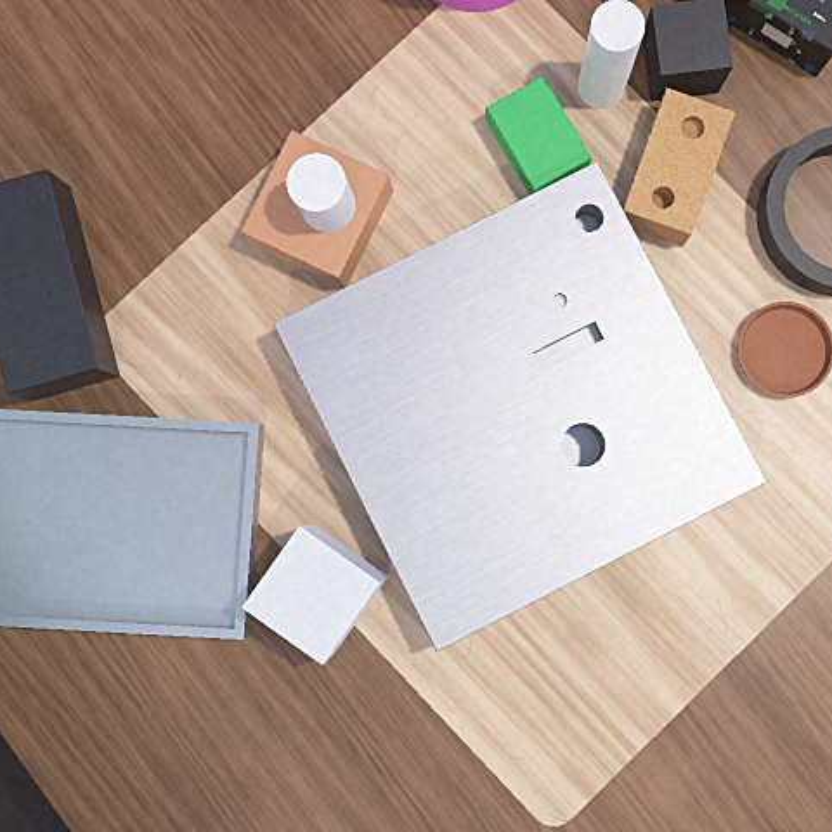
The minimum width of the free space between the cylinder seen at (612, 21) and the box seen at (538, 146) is 0.019 metres.
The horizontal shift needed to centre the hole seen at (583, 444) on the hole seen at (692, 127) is 0.194 metres.
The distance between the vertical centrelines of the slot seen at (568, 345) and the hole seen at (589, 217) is 0.073 metres.
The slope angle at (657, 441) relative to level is 0 deg.
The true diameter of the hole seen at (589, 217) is 0.016 metres.
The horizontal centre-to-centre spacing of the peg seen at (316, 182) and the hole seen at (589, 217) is 0.148 metres.
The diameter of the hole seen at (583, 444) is 0.025 metres.
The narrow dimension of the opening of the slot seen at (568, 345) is 0.011 metres.
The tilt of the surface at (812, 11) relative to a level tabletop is 0 deg.
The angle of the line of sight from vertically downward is 6 deg.
